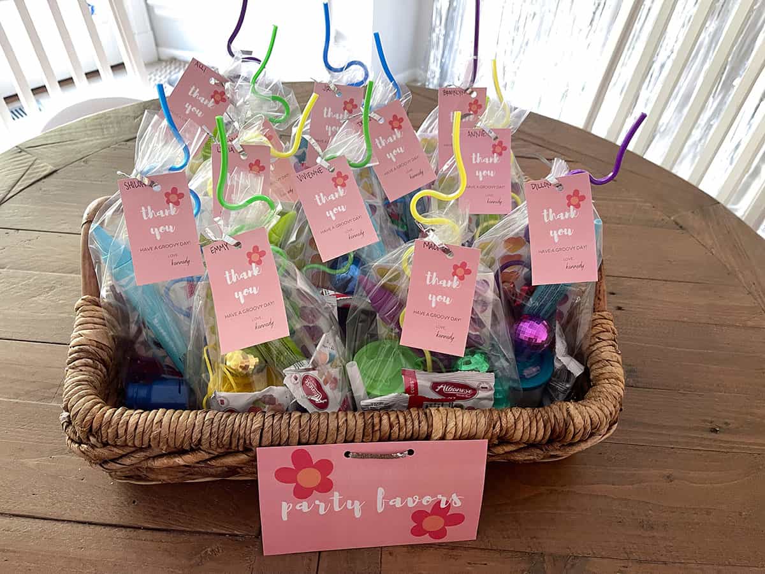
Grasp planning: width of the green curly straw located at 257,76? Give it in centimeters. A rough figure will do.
4 cm

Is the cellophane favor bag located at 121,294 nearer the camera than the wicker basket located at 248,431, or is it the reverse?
the wicker basket

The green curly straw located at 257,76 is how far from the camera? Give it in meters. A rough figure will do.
0.86 m

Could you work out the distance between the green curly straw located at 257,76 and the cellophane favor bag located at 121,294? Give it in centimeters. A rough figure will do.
29 cm

